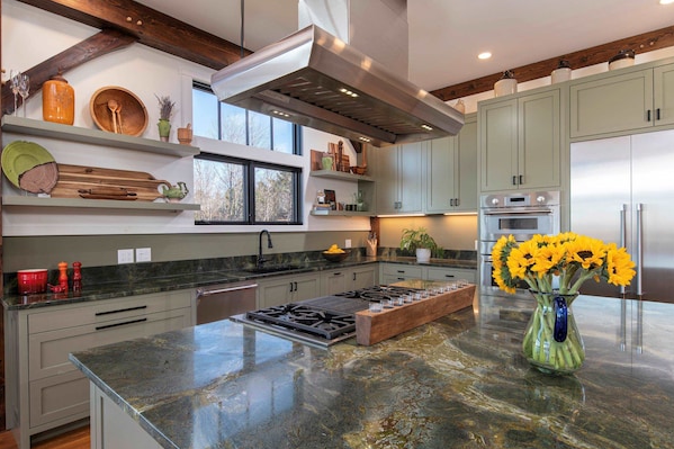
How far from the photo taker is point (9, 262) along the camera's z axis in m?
2.33

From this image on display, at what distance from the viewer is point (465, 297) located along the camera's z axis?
1.76 meters

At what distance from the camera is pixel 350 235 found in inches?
193

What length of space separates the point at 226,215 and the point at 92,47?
5.52ft

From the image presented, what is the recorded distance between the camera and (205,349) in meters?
1.20

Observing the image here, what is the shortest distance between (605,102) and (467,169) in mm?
1394

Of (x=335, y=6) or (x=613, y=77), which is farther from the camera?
(x=613, y=77)

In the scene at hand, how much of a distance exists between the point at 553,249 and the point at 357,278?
331cm

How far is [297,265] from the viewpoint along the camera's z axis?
4.04 meters

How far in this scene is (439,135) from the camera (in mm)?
2003

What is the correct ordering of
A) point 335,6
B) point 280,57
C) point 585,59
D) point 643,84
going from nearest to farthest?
1. point 280,57
2. point 335,6
3. point 643,84
4. point 585,59

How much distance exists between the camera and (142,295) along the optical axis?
2425mm

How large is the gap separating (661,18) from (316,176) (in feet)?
11.1

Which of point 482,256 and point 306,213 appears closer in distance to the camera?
point 482,256

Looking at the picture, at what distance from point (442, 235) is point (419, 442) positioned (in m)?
4.12

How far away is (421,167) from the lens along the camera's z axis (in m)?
4.49

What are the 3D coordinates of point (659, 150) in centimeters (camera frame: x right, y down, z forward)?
(247, -57, 277)

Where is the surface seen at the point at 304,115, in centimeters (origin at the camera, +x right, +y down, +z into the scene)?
(-15, -49, 162)

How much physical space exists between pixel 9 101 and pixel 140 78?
0.89 meters

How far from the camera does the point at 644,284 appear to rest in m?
2.78

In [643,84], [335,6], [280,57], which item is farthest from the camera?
[643,84]

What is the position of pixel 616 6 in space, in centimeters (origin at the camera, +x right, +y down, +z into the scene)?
(214, -167, 276)

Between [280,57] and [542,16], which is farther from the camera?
[542,16]
